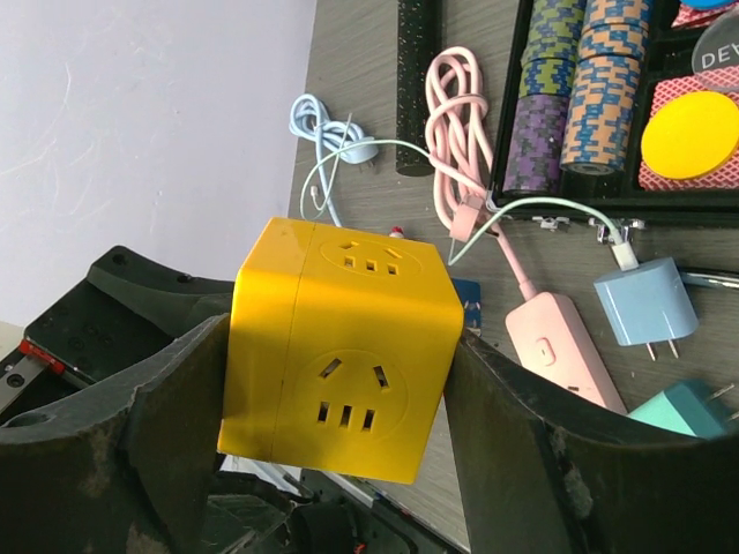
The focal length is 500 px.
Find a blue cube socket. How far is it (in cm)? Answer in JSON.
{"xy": [641, 293], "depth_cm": 28.4}
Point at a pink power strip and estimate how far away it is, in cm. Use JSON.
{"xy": [546, 328], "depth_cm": 34.0}
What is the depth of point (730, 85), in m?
0.268
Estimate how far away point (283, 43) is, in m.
0.786
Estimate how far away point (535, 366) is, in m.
0.344
